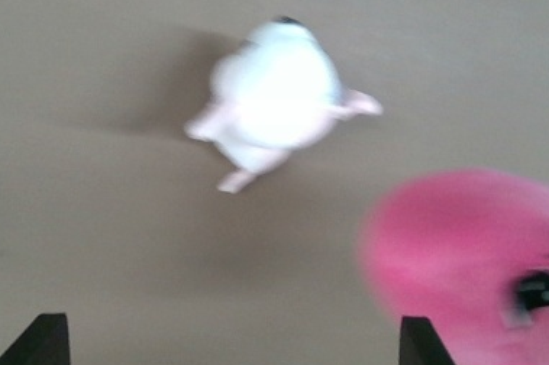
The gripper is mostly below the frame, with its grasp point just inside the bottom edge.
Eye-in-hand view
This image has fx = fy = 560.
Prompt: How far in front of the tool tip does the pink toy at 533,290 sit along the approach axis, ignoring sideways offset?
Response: 7.8 inches

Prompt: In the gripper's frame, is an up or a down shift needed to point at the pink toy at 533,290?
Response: down

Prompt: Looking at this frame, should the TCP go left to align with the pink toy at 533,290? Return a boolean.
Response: false

